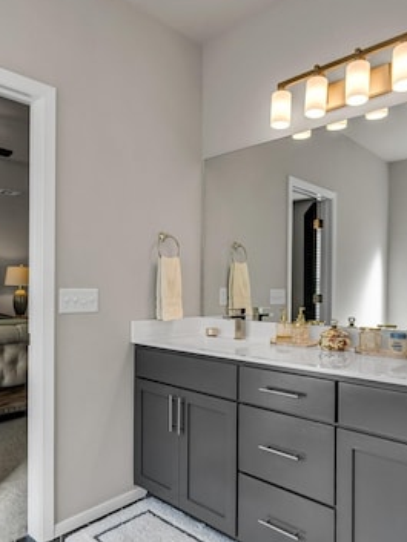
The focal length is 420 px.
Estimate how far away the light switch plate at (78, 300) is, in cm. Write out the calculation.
Edge pixels: (57, 301), (99, 300)
Actual span ≈ 20.1 cm
Span in the image = √((99 − 57)² + (301 − 300)²) = 42 px
Distance from the camera = focal length × actual span ÷ span in the image = 420 × 20.1 ÷ 42 = 201.0 cm
